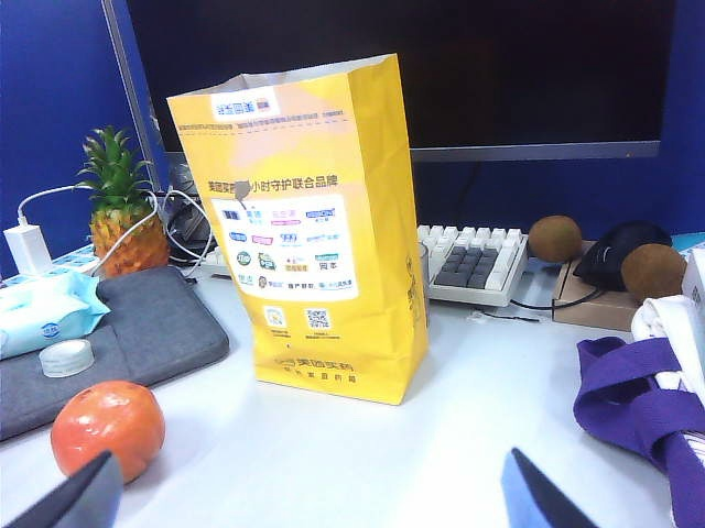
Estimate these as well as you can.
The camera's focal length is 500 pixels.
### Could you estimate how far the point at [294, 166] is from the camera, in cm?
That's 36.0 cm.

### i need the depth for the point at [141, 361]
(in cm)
Somewhere near 50.8 cm.

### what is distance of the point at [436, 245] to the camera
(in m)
Roughly 0.654 m from the viewpoint.

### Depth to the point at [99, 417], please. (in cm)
Maybe 35.7 cm.

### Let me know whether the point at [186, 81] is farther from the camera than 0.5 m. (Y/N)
Y

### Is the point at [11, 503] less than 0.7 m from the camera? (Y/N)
Y

